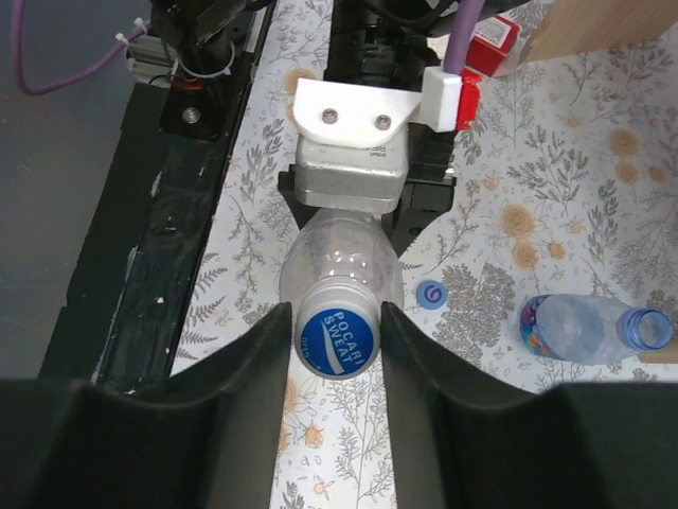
- A rangefinder aimed at the blue cap at (431, 292) accidentally measured the bottle at (342, 269) instead. Is the resulting reading for the blue cap at (431, 292) too high or too low?
(A) too low
(B) too high
- A
- Judging by the camera image, is 'the gripper is not to the right of the blue cap at (431, 292)' false or true?
(A) true
(B) false
- A
- If I widen the canvas only on the side where the blue cap at (431, 292) lies relative to the gripper, do I extend the left or right edge?
(A) left
(B) right
- B
